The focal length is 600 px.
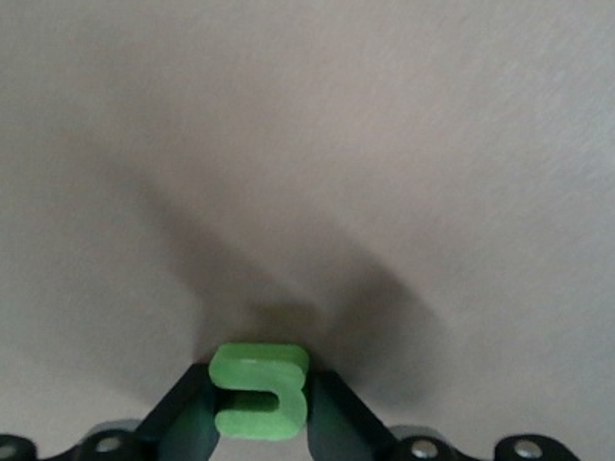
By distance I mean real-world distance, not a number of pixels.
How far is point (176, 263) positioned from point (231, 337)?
0.024m

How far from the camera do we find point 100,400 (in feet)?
0.534

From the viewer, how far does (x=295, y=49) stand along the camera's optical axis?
0.128 metres

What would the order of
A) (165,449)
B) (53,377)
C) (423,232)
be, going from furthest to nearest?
(53,377), (423,232), (165,449)

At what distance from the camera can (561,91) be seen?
12.8cm

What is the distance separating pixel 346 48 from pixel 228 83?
0.090 feet

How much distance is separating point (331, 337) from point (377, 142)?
0.051 m

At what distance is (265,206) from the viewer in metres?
0.141

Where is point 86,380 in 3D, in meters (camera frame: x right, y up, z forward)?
(-0.059, -0.040, 0.161)

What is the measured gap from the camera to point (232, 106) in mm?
134

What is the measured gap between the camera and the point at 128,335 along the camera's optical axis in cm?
15.5

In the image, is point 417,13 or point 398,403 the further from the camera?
point 398,403

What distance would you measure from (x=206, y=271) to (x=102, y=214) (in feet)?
0.095

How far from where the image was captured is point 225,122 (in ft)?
0.442

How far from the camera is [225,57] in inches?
5.11

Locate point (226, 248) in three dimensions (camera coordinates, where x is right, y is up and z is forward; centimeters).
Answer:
(-2.0, -0.4, 14.5)

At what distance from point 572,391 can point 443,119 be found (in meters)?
0.077

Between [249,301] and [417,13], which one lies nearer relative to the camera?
[417,13]

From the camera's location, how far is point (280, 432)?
0.151m

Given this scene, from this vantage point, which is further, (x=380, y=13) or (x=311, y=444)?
(x=311, y=444)

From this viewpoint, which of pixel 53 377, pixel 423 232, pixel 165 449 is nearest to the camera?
pixel 165 449

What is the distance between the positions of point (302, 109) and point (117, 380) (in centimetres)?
8.8

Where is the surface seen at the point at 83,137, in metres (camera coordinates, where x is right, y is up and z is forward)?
(-0.053, 0.022, 0.138)
